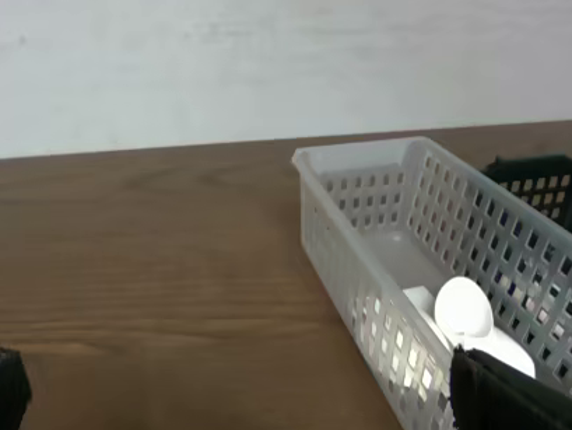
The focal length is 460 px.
(1) the depth at the spot at (44, 39)? Roughly is fine.
Solution: about 486 mm
(2) Work out how far the white basket at (396, 241) is from the camera's viewpoint. Roughly is fine.
Solution: about 436 mm
(3) Could you work out the distance between the white basket at (396, 241) and the pale wall at (200, 45)? Roughly is fine.
Solution: about 317 mm
